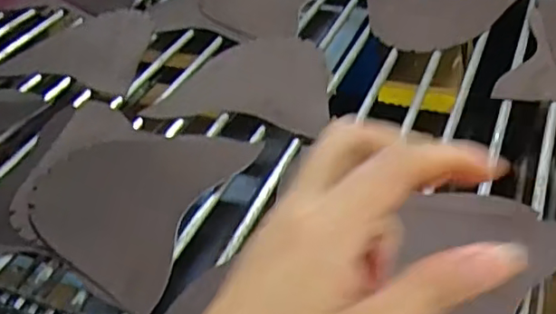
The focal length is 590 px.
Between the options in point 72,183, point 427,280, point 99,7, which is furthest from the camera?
point 99,7

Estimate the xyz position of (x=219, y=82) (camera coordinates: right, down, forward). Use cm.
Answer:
(-8.6, -10.9, 86.7)

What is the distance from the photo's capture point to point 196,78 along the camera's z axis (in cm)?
88.5

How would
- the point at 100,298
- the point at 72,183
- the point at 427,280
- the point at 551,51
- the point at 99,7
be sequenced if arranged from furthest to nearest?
the point at 99,7
the point at 551,51
the point at 72,183
the point at 100,298
the point at 427,280

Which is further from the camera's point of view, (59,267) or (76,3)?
(76,3)

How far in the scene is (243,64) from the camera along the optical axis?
35.08 inches

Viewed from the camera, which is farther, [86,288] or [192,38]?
[192,38]

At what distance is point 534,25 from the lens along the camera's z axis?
0.901 metres

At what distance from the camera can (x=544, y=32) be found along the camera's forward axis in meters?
0.885

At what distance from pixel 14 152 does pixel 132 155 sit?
16.4 cm

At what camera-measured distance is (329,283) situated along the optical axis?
19.2cm

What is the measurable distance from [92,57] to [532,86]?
2.148ft

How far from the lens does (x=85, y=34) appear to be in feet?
3.315

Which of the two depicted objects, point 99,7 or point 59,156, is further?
point 99,7

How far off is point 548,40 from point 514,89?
0.486ft

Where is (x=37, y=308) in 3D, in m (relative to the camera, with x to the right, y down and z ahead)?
(-0.240, 0.150, 0.590)

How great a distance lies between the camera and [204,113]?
0.810m

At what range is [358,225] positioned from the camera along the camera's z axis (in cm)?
19.8

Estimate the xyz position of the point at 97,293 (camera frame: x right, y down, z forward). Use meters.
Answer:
(-0.182, 0.137, 0.597)

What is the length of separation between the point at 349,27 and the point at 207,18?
245 millimetres

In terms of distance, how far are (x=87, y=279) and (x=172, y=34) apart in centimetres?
50.1

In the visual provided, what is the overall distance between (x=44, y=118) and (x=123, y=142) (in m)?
0.143

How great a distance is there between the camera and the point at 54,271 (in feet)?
2.033
